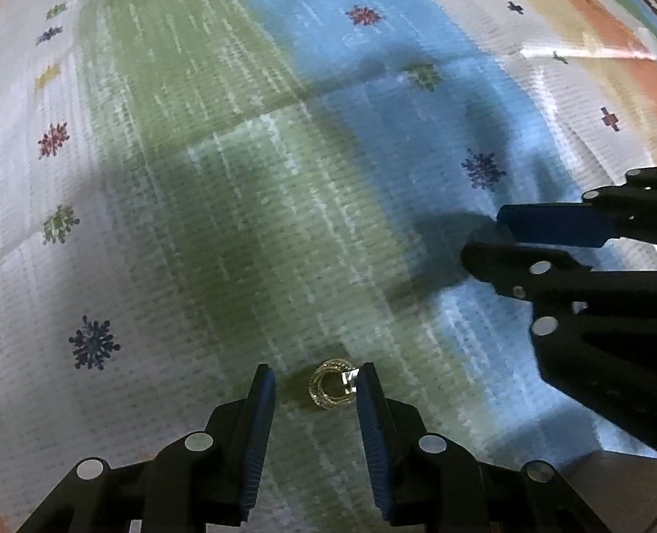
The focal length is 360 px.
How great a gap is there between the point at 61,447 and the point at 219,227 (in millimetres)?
117

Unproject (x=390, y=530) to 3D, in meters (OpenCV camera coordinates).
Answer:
(0.026, 0.103, 0.114)

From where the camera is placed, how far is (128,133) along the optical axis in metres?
0.15

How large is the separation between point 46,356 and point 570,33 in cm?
42.1

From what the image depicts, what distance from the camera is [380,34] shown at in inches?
6.99

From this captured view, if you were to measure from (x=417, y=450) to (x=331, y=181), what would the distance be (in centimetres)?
11.0

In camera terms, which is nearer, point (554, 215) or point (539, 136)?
point (554, 215)

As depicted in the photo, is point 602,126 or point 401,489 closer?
point 401,489

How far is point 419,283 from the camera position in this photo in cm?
14.2

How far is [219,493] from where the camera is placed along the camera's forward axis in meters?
0.06

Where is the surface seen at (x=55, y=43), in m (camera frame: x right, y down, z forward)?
(-0.190, -0.164, 0.166)

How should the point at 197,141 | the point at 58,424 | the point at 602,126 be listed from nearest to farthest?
the point at 58,424
the point at 197,141
the point at 602,126

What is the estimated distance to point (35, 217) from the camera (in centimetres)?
13.3

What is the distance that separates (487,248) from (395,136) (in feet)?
0.22

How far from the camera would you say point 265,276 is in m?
0.14

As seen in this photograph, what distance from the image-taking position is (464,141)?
0.530 ft

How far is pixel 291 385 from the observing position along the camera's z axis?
5.06 inches
